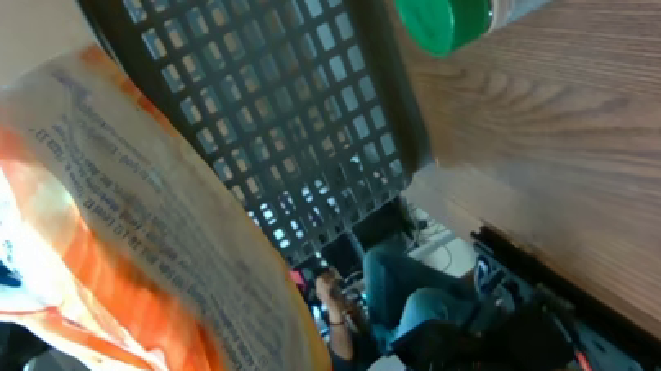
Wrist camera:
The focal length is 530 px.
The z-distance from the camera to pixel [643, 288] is 0.408 meters.
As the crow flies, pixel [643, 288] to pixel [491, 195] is 0.187 meters.
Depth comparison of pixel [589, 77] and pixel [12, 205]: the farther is pixel [589, 77].
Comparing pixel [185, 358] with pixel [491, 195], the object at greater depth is pixel [491, 195].
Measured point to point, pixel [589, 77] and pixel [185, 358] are 0.347 meters apart.
